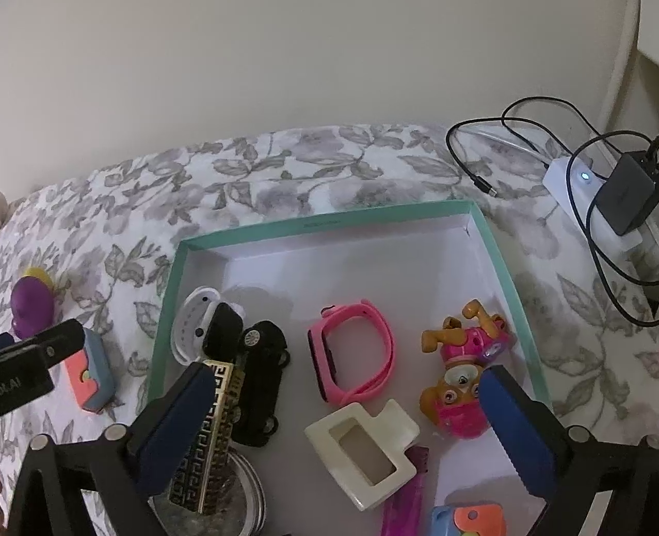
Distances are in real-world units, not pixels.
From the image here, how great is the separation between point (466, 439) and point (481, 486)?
3.1 centimetres

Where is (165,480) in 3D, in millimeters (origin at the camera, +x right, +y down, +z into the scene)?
(-47, 60, 66)

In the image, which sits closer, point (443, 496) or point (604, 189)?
point (443, 496)

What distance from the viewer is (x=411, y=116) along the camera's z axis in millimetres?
360

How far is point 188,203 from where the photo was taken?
302mm

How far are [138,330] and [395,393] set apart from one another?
0.204 m

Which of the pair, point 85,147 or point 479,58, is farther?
point 85,147

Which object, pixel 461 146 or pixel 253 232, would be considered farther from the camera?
pixel 461 146

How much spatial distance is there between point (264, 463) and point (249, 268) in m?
0.141

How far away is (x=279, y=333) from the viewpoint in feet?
0.634

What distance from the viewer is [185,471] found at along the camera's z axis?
0.379 ft

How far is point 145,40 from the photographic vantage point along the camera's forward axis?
10.97 inches

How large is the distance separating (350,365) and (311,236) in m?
0.099

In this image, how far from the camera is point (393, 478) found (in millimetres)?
120

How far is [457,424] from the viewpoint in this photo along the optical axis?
0.429 feet

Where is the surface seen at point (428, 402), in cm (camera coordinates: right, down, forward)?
(5.1, 7.1, 15.1)

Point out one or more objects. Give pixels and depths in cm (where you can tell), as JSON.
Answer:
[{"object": "black toy car", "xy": [261, 375], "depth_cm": 17.0}, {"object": "pink wristband", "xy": [351, 355], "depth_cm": 19.1}, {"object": "cream plastic clip", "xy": [365, 450], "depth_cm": 13.9}, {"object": "gold-and-black patterned slab", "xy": [207, 445], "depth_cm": 12.3}, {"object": "white watch", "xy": [198, 321]}]

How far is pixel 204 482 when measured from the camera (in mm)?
112
